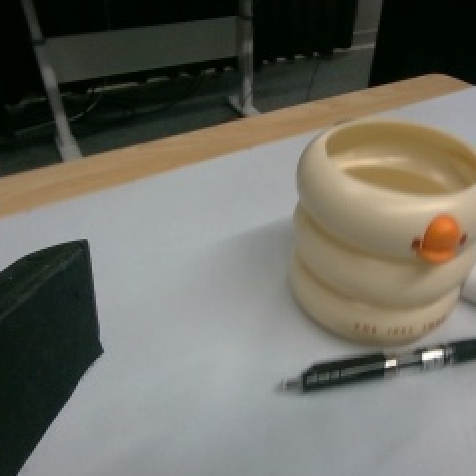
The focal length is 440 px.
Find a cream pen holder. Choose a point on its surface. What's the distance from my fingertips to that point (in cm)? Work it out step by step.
Where the fingertips would meet: at (306, 270), depth ≈ 11.4 cm
Cream pen holder: at (398, 207), depth ≈ 18.9 cm
Forward = object depth - fingertip depth = 18.9 - 11.4 = 7.5 cm
Right of the fingertips ≈ 4.6 cm
Down from the fingertips ≈ -2.2 cm
Distance = √(forward² + right² + down²) = √(7.5² + 4.6² + (-2.2)²) = 9.1 cm
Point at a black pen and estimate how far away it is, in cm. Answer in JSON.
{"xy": [368, 366], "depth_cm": 22.8}
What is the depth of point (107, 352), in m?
0.239
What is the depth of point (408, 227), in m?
0.189
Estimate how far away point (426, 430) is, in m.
0.211
